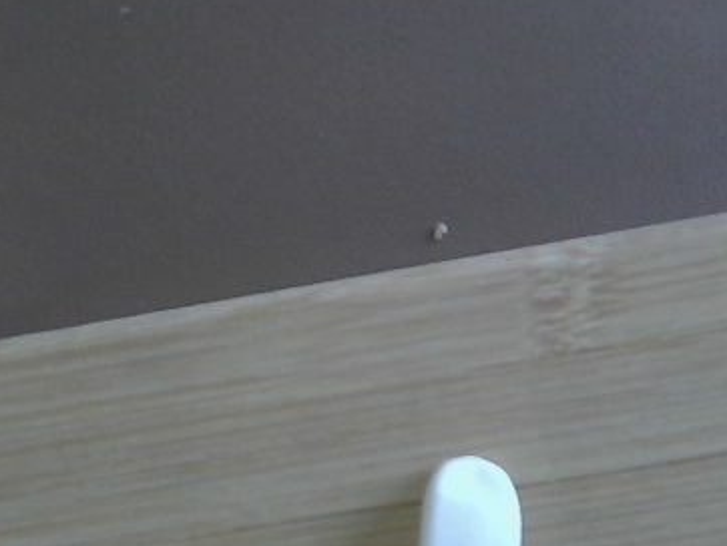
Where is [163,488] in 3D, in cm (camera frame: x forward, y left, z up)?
(16.7, 3.6, -3.9)

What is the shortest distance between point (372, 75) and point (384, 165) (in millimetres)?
17

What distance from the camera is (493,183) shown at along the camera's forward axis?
179 mm

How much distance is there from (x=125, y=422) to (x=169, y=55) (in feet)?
0.23

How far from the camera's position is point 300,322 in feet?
0.54

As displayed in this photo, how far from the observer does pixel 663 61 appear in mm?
177

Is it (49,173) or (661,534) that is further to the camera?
(49,173)

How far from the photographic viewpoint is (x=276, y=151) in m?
0.18

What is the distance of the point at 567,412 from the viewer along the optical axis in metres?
0.16

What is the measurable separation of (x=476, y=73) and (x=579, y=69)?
0.064 ft

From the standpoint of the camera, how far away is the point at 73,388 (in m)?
0.17

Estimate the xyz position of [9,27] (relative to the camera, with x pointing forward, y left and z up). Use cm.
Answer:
(18.4, 6.9, 4.7)

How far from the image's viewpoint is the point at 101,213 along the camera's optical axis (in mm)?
183

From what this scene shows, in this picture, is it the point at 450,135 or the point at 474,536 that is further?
the point at 450,135

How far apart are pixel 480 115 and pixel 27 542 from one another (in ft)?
0.38

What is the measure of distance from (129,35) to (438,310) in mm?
80

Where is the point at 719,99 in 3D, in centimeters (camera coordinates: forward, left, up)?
(17.7, -6.7, 3.3)

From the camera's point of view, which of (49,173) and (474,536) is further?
(49,173)

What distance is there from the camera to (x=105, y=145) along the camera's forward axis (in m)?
0.18

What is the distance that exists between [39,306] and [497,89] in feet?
0.32

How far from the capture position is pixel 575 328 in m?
0.16
